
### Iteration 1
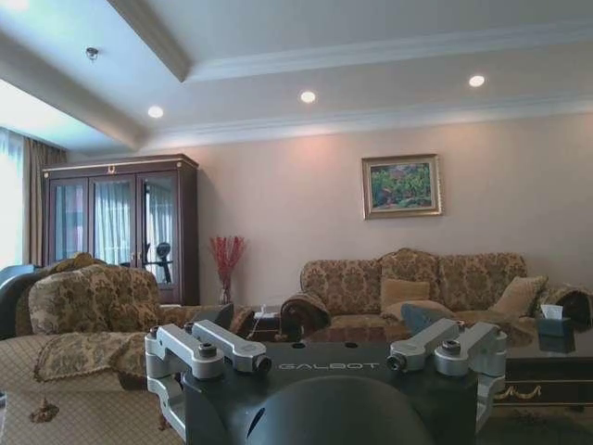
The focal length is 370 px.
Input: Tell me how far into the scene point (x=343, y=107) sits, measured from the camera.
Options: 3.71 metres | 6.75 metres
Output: 3.71 metres

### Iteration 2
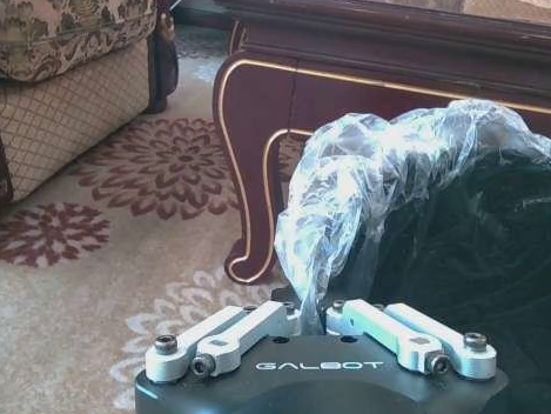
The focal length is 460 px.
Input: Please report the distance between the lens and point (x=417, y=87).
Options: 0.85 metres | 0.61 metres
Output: 0.61 metres
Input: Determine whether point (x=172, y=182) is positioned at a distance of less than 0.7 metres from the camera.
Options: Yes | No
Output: No
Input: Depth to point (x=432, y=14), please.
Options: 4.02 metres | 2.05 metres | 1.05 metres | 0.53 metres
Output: 0.53 metres

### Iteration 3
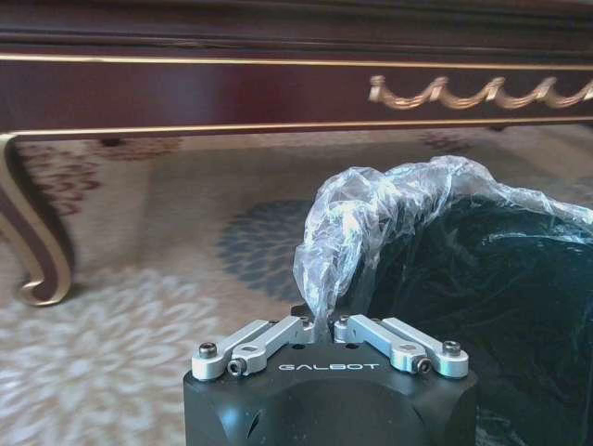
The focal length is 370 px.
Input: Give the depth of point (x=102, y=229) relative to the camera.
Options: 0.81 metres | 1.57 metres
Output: 0.81 metres
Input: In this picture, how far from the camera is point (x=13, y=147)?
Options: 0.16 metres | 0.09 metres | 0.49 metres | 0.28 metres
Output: 0.49 metres
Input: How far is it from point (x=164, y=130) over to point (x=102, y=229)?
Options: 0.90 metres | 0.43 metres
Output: 0.43 metres
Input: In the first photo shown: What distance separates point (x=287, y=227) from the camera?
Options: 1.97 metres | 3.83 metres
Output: 3.83 metres

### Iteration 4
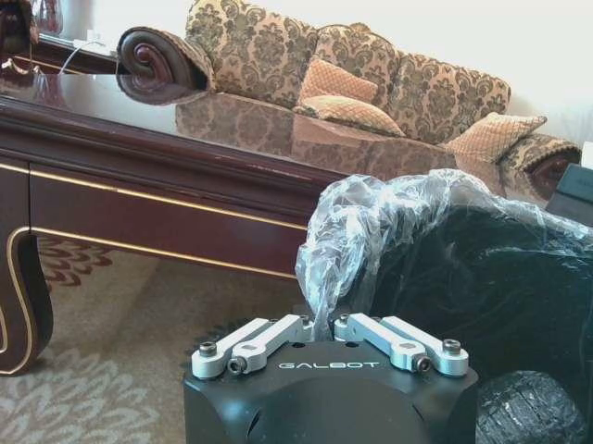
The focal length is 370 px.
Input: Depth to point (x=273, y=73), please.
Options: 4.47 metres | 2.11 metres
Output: 2.11 metres
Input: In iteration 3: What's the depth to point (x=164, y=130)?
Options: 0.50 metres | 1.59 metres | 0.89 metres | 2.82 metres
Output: 0.50 metres
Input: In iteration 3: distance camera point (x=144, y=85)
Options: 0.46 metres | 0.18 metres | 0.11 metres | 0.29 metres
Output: 0.46 metres
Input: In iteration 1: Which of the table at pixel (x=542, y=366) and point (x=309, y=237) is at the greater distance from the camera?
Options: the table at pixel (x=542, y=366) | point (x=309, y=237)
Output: point (x=309, y=237)
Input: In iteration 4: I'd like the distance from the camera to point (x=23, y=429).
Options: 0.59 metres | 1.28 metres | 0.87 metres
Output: 0.59 metres
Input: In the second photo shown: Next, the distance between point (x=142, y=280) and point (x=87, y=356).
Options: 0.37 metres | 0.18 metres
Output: 0.18 metres
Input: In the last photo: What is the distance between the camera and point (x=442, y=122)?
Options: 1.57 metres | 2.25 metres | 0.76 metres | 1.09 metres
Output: 2.25 metres
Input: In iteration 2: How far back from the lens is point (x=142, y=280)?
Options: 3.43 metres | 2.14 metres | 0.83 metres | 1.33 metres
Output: 0.83 metres
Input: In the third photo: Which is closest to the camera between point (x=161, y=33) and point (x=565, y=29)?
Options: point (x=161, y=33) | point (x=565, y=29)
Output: point (x=161, y=33)
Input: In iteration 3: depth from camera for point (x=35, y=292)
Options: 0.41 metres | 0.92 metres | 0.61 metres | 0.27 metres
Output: 0.61 metres
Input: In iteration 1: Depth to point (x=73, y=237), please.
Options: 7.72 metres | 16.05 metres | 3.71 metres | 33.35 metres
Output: 3.71 metres
